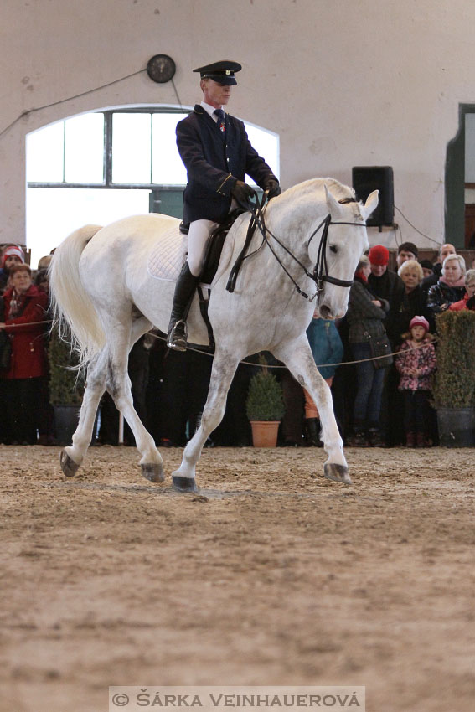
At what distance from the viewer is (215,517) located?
9.62 metres

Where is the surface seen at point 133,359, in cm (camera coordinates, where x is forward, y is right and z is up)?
(1945, -110, -4)

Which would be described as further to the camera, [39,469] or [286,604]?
[39,469]

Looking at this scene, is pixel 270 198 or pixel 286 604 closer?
pixel 286 604

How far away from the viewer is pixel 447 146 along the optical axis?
32187mm

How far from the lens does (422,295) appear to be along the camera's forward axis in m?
20.9

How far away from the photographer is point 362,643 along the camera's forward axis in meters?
5.03

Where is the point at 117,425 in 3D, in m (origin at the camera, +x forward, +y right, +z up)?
(19.94, -1.30, -0.76)

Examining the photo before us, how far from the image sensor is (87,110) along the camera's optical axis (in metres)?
31.6

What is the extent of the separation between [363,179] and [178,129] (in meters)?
19.1

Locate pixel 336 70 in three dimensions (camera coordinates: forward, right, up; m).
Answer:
(32.03, 1.73, 4.98)

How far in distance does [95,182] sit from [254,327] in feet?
75.5

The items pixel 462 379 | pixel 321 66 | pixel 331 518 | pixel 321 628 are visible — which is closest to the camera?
pixel 321 628

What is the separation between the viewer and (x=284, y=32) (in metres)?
31.9

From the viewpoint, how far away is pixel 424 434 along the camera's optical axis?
20000mm

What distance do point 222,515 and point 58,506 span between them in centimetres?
107

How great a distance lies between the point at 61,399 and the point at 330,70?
45.7ft

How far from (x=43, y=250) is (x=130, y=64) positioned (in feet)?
15.6

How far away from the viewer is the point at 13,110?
1230 inches

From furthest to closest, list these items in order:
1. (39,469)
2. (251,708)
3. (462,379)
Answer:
(462,379), (39,469), (251,708)

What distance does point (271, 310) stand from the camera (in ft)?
38.9

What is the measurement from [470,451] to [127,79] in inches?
587

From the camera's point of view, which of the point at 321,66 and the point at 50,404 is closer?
the point at 50,404
